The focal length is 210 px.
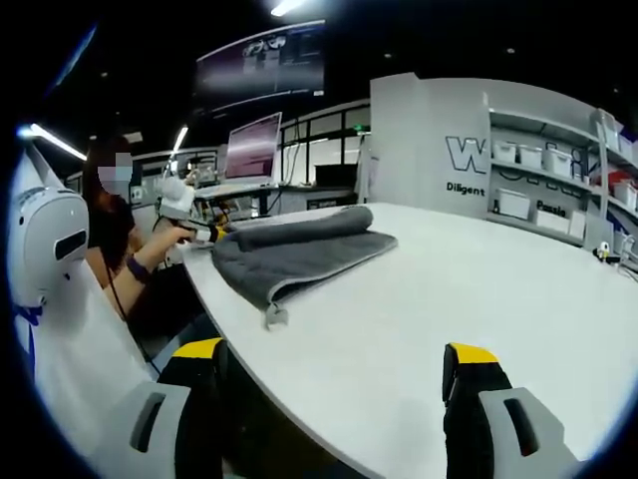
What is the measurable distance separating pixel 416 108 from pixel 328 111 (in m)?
2.318

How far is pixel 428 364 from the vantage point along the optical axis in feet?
0.489

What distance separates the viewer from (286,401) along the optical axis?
119mm

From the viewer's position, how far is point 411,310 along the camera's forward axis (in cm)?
23.1

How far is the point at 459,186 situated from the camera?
231.4cm

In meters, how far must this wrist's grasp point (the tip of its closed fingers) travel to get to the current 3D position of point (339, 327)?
0.082

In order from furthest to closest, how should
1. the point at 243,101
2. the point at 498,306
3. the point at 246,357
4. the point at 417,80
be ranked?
the point at 417,80, the point at 243,101, the point at 498,306, the point at 246,357

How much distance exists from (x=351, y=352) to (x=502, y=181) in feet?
9.422

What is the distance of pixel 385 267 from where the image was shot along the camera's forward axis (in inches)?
13.89

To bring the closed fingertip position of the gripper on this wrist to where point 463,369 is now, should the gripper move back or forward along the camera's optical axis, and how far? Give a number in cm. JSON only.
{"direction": "back", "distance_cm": 5.5}

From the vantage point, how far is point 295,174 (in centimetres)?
512.8

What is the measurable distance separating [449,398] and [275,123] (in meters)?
0.758

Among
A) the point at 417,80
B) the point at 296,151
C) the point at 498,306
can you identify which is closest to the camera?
the point at 498,306

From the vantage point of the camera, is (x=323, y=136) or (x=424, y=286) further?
(x=323, y=136)

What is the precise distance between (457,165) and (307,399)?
295.3 cm

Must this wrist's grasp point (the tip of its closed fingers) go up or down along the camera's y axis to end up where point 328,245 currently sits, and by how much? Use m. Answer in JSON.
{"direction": "up", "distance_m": 0.060}

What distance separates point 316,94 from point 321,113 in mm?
4428

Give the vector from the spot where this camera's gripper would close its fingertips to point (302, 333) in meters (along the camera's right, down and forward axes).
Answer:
(-0.039, 0.029, 0.068)

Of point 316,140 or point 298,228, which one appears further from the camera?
point 316,140

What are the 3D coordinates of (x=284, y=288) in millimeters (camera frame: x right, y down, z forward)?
(-63, 56, 281)

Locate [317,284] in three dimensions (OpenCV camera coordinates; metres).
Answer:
(-0.018, 0.052, 0.294)

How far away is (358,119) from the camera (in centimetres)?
360.9

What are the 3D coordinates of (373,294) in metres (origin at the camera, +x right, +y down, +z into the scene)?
(0.056, 0.061, 0.269)

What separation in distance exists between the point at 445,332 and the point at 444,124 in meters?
3.001

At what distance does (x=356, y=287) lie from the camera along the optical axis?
28.8 centimetres

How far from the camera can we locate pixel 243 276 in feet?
0.886

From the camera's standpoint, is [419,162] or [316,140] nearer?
[419,162]
